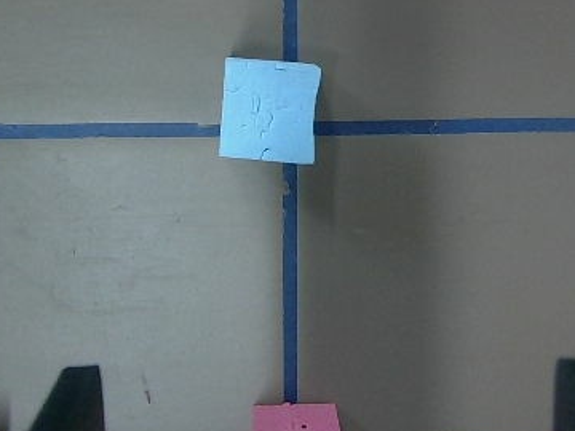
How far must you still advance to be level with the grid lines @ (291,206)?
A: 821 millimeters B: 539 millimeters C: 354 millimeters
C: 354 millimeters
Does the ray from the fingers go within 30 millimeters of the grid lines @ (291,206)?
A: No B: Yes
A: No
